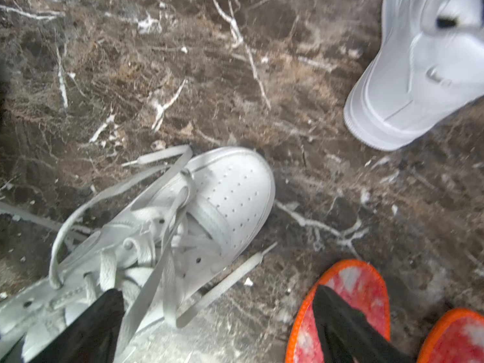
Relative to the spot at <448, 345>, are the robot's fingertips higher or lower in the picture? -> higher
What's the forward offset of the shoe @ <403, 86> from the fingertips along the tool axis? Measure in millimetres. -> 120 mm
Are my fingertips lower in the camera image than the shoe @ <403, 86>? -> yes
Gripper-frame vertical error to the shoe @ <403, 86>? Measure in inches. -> 2.7 in up
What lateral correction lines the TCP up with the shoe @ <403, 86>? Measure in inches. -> 5.8 in right
